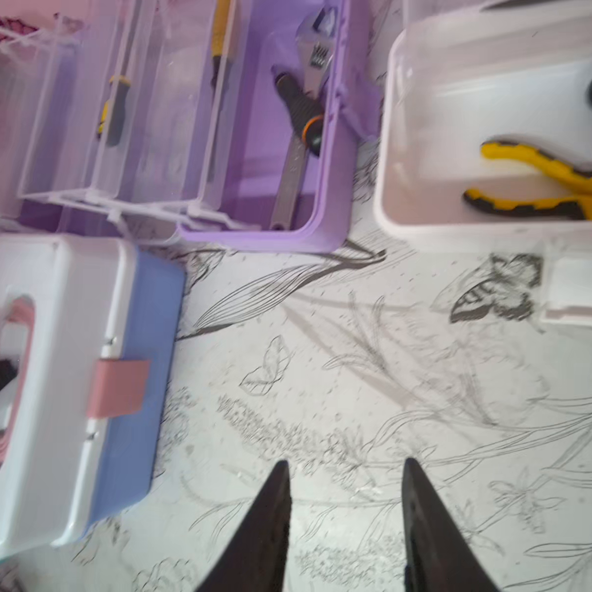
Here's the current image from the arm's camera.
1. The gripper must shift which way to line up with the pink latch at pixel (117, 393), left or right?
Left
2. Where does the white toolbox at pixel (492, 72) sit relative to the end effector, in its frame, along all three axes (cm)?
Right: 12.4 centimetres / up: 11.6 centimetres / forward: 27.2 centimetres
3. What is the distance between the camera and the pink latch at pixel (117, 393) (cm)?
32.9 centimetres
